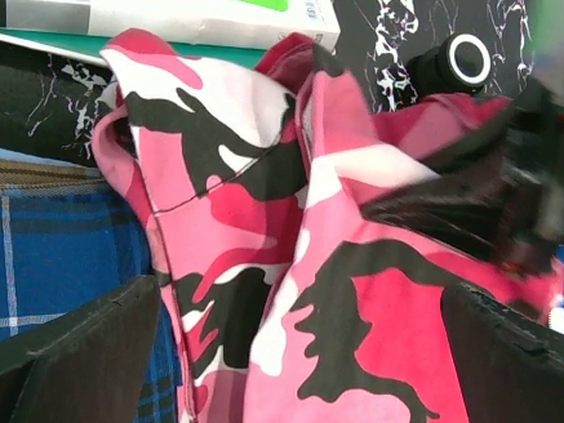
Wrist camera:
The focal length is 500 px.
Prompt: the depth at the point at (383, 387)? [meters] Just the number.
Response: 0.299

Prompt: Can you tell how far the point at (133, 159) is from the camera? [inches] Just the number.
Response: 9.0

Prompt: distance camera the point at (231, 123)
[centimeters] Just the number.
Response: 24.9

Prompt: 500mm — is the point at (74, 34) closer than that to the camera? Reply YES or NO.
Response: YES.

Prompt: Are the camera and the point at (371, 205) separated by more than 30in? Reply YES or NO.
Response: NO.

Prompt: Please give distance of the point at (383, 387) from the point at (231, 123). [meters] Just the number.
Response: 0.180

